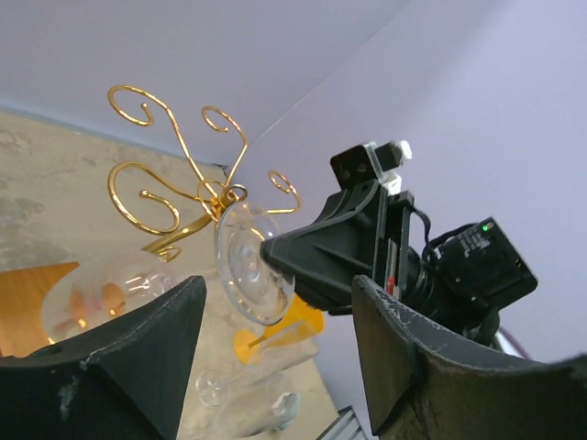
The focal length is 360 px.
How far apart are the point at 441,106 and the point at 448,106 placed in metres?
0.01

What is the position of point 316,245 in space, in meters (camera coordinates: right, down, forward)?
(0.012, 0.014, 0.228)

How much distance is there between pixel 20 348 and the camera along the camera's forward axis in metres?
0.40

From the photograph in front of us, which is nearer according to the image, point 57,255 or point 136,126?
point 57,255

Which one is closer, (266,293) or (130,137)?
(266,293)

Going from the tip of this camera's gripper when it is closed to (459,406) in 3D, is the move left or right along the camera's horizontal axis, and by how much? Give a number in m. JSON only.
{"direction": "right", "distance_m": 0.033}

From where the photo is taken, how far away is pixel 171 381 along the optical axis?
10.6 cm

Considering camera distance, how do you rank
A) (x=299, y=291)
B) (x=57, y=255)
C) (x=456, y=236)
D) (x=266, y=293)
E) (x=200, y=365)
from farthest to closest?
(x=200, y=365), (x=57, y=255), (x=456, y=236), (x=299, y=291), (x=266, y=293)

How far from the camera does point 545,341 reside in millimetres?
689

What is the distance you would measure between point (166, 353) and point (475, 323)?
28.8 cm

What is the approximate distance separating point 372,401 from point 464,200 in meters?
0.74

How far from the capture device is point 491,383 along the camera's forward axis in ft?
0.15

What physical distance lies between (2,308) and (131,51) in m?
0.46

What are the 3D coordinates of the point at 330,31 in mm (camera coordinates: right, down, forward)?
(73, -432, 799)

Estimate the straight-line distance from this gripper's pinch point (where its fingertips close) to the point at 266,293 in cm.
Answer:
5.5

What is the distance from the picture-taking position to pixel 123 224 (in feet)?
2.09

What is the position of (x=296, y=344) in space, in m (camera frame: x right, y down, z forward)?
(-0.002, 0.169, 0.499)

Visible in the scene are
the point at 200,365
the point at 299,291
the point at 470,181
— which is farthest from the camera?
the point at 470,181

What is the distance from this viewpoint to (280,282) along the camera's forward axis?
0.21 metres

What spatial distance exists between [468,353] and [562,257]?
776mm

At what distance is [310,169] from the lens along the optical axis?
0.94 m

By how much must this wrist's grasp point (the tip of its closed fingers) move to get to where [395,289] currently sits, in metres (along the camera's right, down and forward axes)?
(0.073, 0.019, 0.089)

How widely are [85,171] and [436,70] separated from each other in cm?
75.5

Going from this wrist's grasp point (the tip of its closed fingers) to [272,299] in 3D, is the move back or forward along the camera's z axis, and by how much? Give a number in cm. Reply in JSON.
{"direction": "forward", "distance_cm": 5.5}

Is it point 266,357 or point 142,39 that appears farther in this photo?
point 142,39

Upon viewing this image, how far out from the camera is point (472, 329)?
0.31 meters

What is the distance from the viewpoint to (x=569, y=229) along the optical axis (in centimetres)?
67.8
